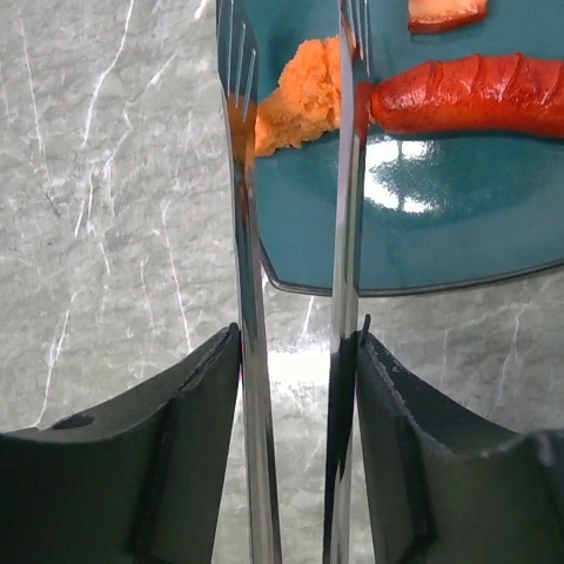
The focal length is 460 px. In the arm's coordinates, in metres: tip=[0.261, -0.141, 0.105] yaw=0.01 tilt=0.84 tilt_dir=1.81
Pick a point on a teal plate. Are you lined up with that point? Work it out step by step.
Teal plate: at (465, 210)
Where the gripper would land if lowered straight down: (352, 306)
Offset right in the image ≈ 0.055 m
Offset up in the image ≈ 0.047 m
Image right, in the arm's axes = (cos(yaw), sin(yaw)) = (cos(0.01), sin(0.01)) = (1.000, 0.010)
Image up, in the arm's axes = (-sin(yaw), cos(yaw)) = (-0.010, 1.000)
Move = offset right · image right + offset up · image up = 0.055 · (1.000, 0.010) + 0.047 · (-0.010, 1.000) = (0.055, 0.048) m
Target = tip + move = (0.261, -0.141) + (0.055, 0.048) = (0.316, -0.093) m
Length of the move = √(0.055² + 0.048²) = 0.073 m
Lined up (within 0.02 m)? 0.073 ≥ 0.02, so no
